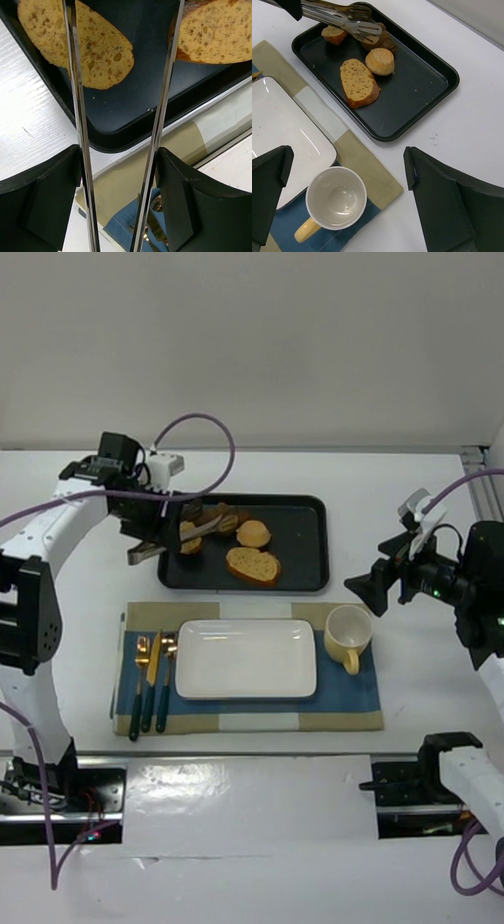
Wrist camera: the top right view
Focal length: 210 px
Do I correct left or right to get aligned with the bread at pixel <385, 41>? right
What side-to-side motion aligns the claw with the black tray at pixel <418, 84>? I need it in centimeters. right: 14.4 cm
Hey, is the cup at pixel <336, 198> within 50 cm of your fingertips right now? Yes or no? yes
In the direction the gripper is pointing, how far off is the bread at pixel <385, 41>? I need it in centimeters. 36.8 cm
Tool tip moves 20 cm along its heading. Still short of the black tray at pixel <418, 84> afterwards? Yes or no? yes
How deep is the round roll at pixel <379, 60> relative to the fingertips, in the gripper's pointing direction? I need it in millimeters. 300 mm
